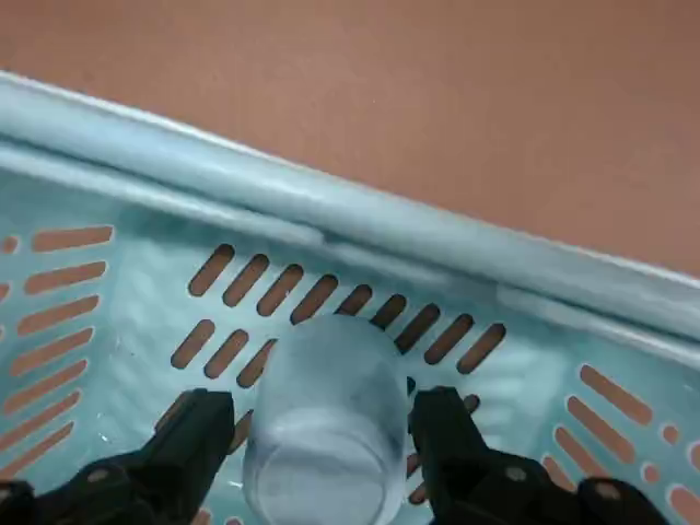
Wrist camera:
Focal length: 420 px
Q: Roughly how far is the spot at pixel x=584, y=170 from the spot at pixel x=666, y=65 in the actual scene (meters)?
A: 0.06 meters
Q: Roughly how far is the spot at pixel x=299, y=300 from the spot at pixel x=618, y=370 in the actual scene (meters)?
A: 0.15 meters
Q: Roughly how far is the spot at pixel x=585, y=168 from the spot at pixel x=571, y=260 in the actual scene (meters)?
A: 0.18 meters
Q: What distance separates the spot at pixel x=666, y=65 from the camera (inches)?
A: 8 inches
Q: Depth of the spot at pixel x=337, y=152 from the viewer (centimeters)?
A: 21 centimeters
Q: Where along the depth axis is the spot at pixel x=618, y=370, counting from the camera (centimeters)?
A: 18 centimeters
